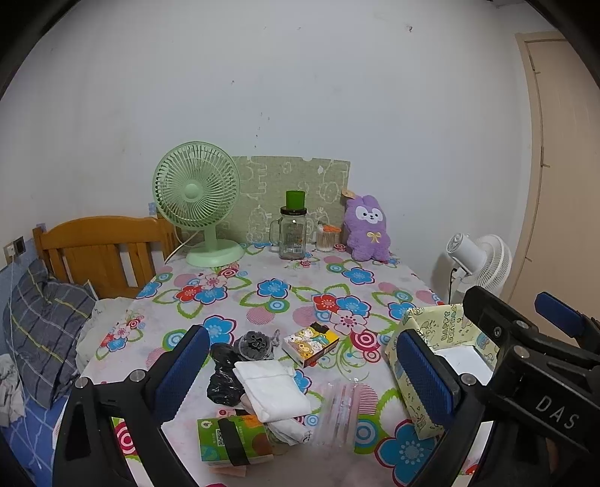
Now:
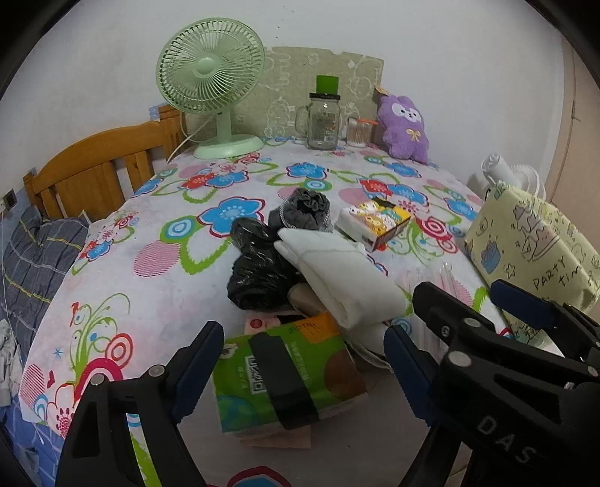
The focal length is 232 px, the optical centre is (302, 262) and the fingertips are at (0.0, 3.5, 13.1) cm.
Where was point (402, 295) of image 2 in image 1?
[311, 402]
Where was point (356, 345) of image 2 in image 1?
[273, 430]
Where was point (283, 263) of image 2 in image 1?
[237, 381]
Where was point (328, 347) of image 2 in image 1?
[256, 431]
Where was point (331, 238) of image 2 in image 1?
[269, 365]
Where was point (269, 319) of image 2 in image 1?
[230, 411]
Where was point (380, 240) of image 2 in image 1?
[309, 360]
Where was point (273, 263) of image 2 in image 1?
[232, 380]
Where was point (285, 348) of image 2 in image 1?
[235, 428]
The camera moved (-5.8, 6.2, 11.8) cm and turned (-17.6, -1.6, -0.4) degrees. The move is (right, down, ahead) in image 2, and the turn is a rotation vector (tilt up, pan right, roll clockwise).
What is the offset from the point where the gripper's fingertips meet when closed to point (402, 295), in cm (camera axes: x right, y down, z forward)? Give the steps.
Same point in image 1: (311, 402)
Lens distortion: too large to triangulate
Depth by eye ≈ 15.0 cm
Right of the camera ≈ 7.0 cm
Down from the camera ≈ 2.3 cm
From the fingertips = (right, down, depth) − fingertips = (7.0, 2.3, 15.0) − (0.0, 3.5, 13.1) = (7.0, -1.2, 1.9) cm
Between the fingers? no
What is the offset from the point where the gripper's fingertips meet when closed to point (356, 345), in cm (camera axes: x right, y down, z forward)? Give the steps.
Same point in image 1: (273, 430)
Lens distortion: too large to triangulate
Depth by eye ≈ 13.1 cm
Right of the camera ≈ 3.2 cm
Down from the camera ≈ 5.0 cm
From the fingertips = (right, down, depth) − fingertips = (3.2, 5.0, 13.1) − (0.0, 3.5, 13.1) = (3.2, 1.5, 0.0) cm
Between the fingers? maybe
